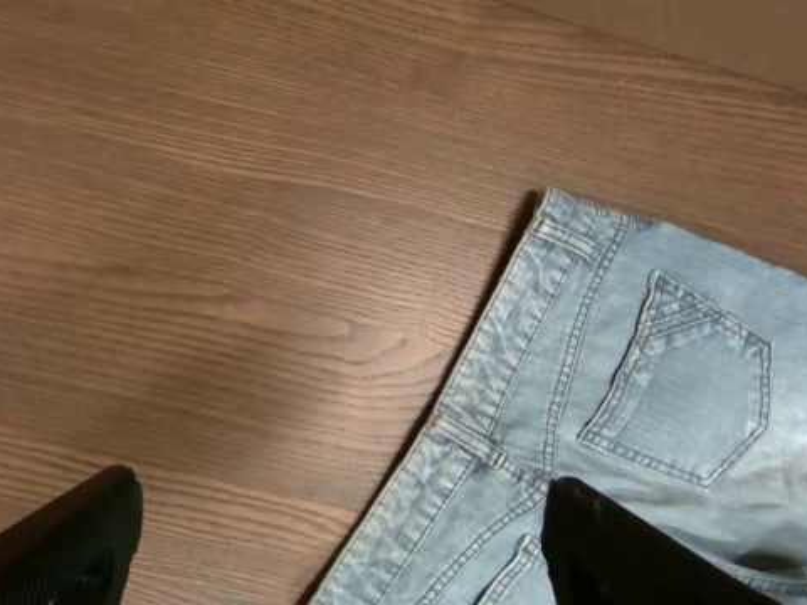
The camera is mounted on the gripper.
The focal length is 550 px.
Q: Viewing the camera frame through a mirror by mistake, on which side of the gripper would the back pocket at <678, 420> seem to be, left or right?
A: left
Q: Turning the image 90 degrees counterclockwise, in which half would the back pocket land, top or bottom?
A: top
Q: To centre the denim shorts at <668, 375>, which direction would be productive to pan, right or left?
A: right
